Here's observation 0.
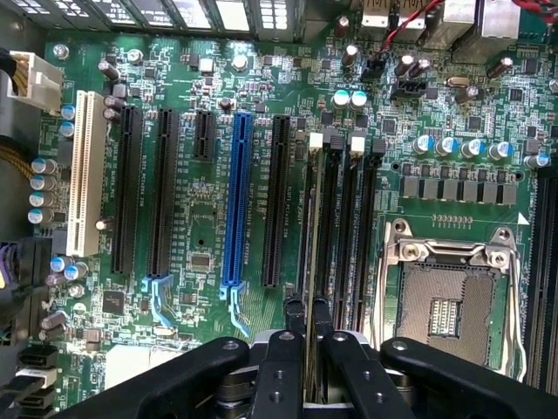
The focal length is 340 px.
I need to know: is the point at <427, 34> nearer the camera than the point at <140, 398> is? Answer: nope
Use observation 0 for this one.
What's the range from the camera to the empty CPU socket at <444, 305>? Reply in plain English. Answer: Somewhere near 183 mm.
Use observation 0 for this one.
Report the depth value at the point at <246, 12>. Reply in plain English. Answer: Estimated at 160 mm.
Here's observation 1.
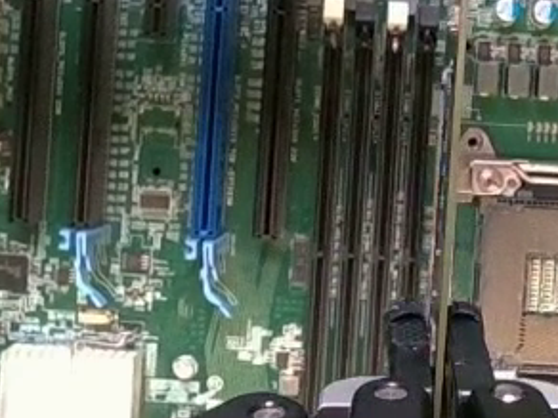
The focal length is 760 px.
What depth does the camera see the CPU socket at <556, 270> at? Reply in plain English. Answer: 248 mm from the camera.
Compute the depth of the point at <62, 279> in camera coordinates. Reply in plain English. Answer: Roughly 269 mm.
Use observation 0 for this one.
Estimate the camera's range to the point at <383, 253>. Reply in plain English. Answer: About 183 mm from the camera.
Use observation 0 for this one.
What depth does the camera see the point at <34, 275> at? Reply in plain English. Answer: Depth: 178 mm.
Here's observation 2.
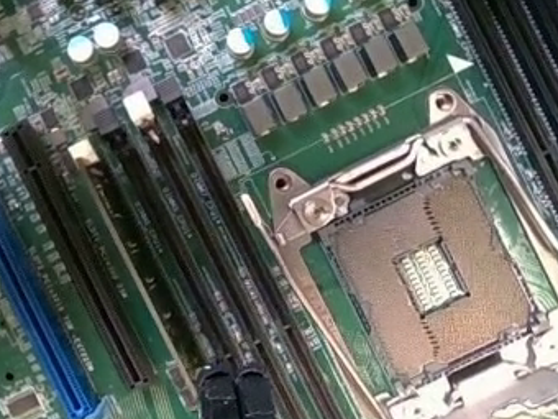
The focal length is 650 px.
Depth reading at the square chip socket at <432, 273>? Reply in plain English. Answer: Close to 210 mm.
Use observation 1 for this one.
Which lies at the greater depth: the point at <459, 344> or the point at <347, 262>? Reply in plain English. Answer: Probably the point at <347, 262>.
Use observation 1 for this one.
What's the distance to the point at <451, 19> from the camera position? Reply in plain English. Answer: I'd estimate 244 mm.
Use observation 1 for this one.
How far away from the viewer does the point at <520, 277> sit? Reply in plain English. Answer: Approximately 249 mm.
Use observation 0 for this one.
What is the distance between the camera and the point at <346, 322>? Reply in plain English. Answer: I'd say 183 mm.
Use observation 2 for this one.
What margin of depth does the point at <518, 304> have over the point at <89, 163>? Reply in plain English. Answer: Depth difference is 32 mm.
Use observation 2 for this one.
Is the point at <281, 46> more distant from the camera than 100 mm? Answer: yep
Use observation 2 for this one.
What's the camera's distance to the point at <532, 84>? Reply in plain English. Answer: Around 211 mm.
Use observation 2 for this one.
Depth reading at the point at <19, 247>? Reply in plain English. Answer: I'd estimate 195 mm.
